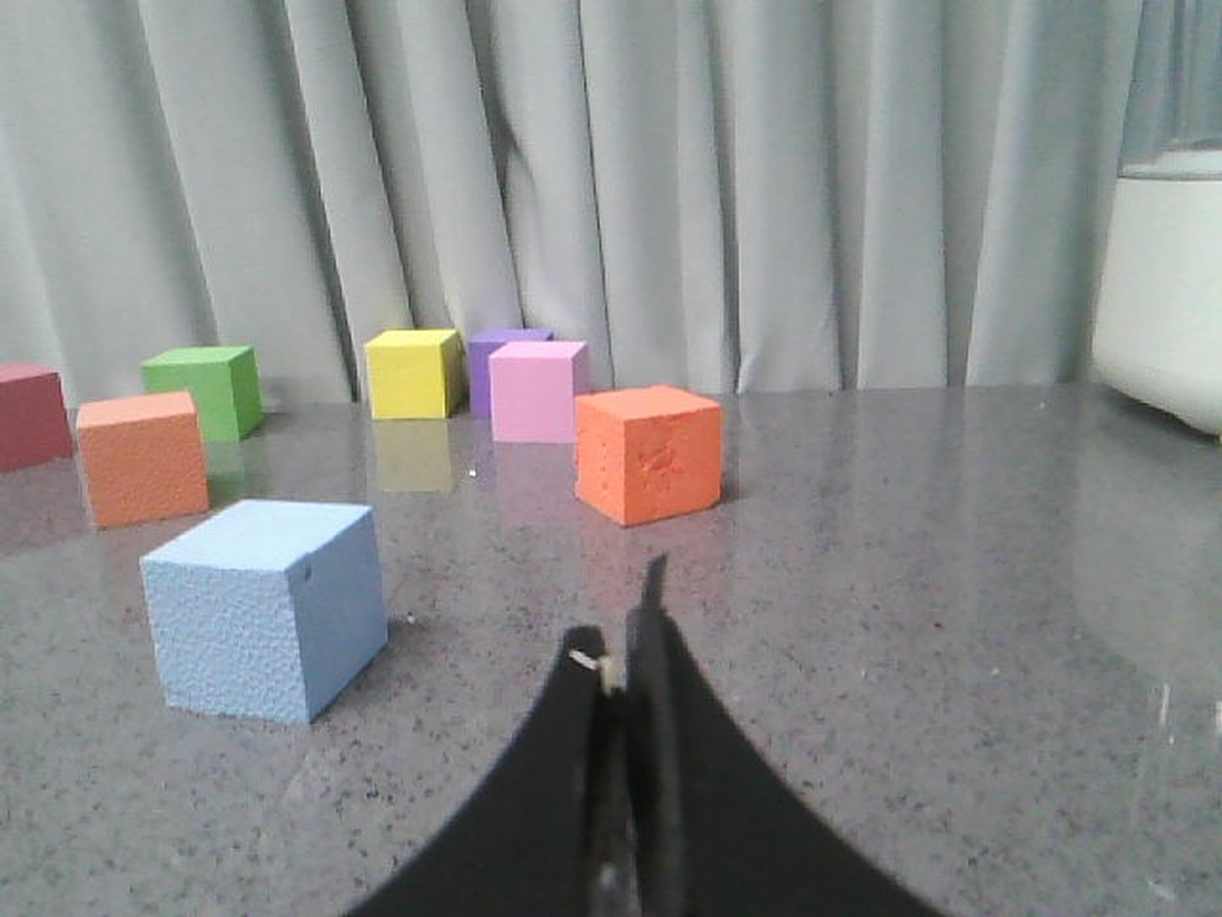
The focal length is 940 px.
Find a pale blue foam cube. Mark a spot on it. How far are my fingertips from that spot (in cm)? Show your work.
Where the fingertips would meet: at (629, 694), depth ≈ 11.7 cm
Pale blue foam cube: at (264, 597), depth ≈ 32.7 cm
Ahead = object depth - fingertip depth = 32.7 - 11.7 = 21.0 cm
Right of the fingertips ≈ -12.1 cm
Down from the fingertips ≈ 2.4 cm
Total distance = √(ahead² + right² + down²) = √(21.0² + (-12.1)² + 2.4²) = 24.4 cm
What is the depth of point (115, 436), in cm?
52.1
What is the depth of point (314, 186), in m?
0.768
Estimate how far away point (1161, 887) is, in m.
0.249
